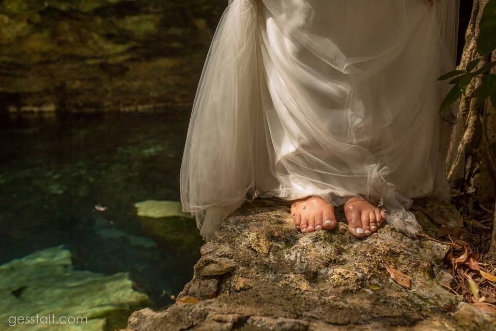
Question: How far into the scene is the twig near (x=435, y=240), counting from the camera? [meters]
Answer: 1.36 m

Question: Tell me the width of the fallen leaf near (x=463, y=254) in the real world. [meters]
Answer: 0.04 m

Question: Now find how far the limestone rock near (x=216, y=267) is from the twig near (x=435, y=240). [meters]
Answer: 0.48 m

